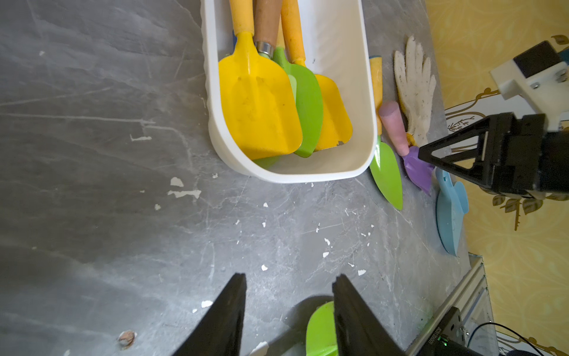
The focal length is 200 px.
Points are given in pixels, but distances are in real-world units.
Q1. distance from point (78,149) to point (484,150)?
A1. 34.3cm

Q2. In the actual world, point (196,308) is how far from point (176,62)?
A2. 19.1cm

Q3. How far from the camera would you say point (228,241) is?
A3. 17.7cm

